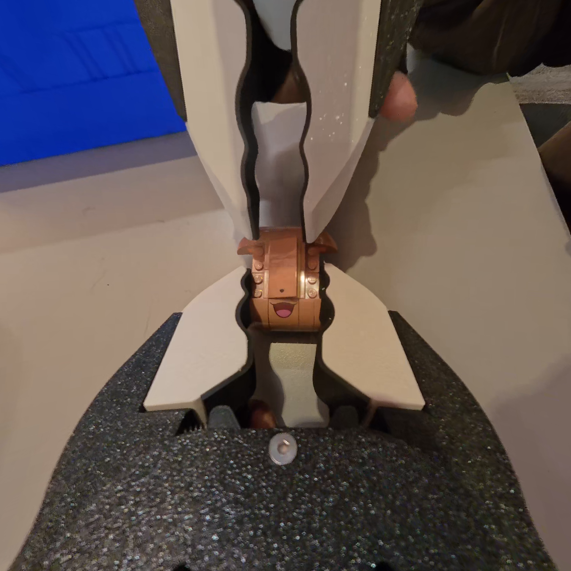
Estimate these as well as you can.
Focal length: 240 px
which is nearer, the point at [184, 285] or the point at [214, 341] point at [214, 341]
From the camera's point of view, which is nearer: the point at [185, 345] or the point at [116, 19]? point at [185, 345]
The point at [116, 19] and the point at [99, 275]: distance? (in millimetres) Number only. 156
